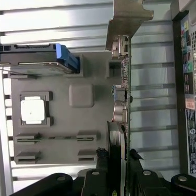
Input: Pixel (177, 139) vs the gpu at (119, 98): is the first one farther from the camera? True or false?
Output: true
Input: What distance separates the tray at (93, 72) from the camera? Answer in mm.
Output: approx. 381 mm
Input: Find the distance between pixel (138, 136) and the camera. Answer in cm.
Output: approx. 38.8 cm
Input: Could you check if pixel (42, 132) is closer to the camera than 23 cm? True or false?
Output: false
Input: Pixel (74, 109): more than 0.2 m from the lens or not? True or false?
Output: true
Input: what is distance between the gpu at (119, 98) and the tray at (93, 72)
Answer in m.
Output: approx. 0.240 m
